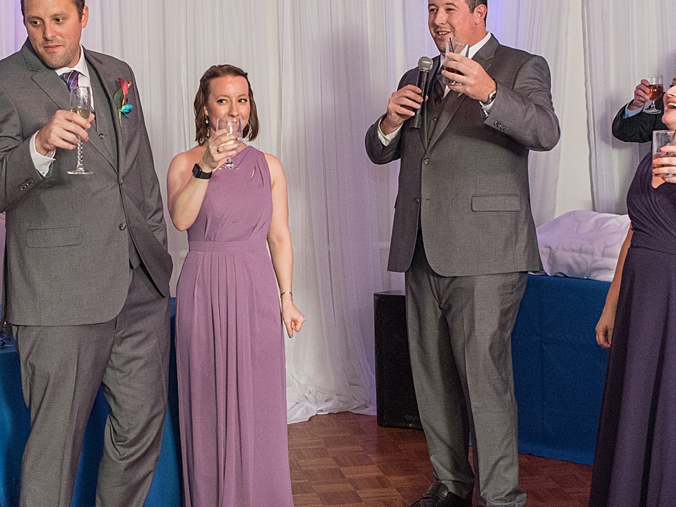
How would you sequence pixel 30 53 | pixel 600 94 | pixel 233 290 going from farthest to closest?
pixel 600 94 → pixel 233 290 → pixel 30 53

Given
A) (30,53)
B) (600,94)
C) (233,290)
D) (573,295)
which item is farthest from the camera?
(600,94)

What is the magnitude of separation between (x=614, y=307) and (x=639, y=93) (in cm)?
140

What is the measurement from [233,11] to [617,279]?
2.76 meters

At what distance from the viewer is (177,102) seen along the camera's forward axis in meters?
5.50

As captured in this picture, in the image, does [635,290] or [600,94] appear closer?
[635,290]

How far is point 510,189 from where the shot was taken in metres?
3.72

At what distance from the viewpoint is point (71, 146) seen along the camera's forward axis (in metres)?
2.63

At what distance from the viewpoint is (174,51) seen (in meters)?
5.49

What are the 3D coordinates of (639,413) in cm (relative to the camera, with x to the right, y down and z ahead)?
(89, 48, 332)

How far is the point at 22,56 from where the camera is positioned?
2.98m

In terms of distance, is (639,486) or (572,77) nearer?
(639,486)

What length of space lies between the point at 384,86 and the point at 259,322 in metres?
2.50

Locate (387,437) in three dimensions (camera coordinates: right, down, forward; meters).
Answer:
(0.23, 0.86, 5.18)

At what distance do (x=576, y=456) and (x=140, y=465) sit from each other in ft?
7.09

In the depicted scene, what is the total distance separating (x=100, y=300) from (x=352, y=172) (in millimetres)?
2906

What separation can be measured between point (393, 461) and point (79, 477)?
66.0 inches

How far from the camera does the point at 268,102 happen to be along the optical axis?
18.9 ft

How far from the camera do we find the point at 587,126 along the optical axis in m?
6.09

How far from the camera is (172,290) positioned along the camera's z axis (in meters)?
5.43

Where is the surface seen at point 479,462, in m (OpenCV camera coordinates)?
(0.48, 0.71, 3.78)

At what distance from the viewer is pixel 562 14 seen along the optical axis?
5.93 metres

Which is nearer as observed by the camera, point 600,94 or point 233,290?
point 233,290
